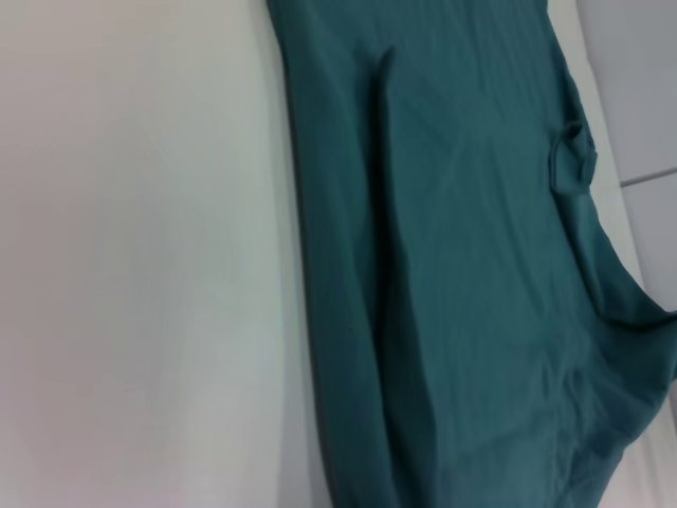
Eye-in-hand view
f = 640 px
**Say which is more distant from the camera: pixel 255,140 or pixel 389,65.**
pixel 389,65

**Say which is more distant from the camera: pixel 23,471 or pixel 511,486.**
pixel 511,486

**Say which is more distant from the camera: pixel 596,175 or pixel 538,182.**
pixel 596,175

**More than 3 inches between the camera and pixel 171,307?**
Yes.

